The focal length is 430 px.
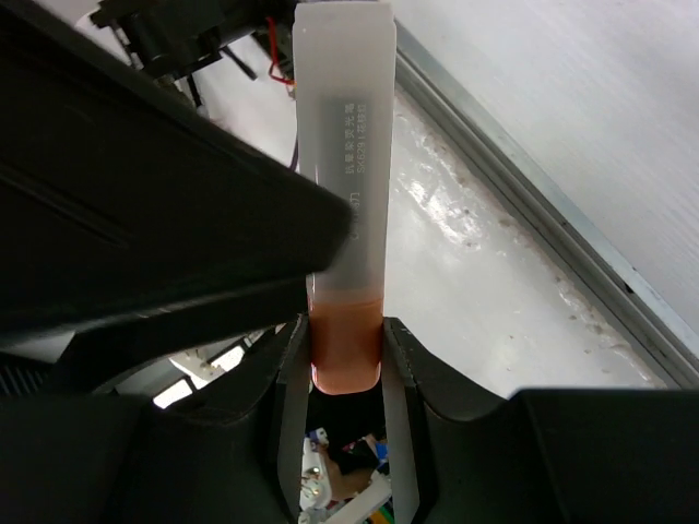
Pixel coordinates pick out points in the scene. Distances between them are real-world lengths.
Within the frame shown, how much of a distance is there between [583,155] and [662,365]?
15.2 centimetres

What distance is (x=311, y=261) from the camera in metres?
0.067

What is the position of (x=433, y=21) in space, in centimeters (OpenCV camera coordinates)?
(5.3, -14.6, 26.1)

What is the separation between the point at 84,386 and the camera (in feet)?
0.490

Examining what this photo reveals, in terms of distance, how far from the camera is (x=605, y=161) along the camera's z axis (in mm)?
217

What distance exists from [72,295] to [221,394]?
0.030 metres

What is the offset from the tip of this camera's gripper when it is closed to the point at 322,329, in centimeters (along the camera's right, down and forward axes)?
(-0.7, 0.0, -1.9)

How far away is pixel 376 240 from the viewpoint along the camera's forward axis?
0.118 m

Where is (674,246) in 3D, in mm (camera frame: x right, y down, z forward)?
(163, -7, 211)

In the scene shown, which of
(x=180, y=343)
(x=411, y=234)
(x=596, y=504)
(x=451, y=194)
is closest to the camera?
(x=596, y=504)

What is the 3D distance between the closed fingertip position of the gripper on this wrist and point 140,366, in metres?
0.076

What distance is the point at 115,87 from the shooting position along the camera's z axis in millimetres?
65

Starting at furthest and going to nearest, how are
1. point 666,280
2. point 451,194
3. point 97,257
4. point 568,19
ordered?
point 451,194, point 666,280, point 568,19, point 97,257

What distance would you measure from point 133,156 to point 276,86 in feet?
1.660

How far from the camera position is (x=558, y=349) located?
1.112 feet

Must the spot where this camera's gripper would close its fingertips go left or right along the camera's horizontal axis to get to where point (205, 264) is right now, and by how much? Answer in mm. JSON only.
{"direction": "left", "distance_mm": 21}

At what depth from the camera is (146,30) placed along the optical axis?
1.169ft

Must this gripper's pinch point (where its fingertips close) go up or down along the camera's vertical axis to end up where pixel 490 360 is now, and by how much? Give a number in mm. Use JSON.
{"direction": "down", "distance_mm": 86}

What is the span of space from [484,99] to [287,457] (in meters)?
0.245

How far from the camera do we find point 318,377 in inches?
5.54

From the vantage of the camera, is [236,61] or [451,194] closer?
[451,194]

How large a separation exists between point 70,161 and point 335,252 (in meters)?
0.042

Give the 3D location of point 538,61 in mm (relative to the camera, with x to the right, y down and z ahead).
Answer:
(98, -101, 216)

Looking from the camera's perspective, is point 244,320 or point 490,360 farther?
point 490,360

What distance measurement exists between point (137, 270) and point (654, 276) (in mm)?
259

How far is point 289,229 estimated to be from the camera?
0.220 ft

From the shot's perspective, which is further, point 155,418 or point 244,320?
point 244,320
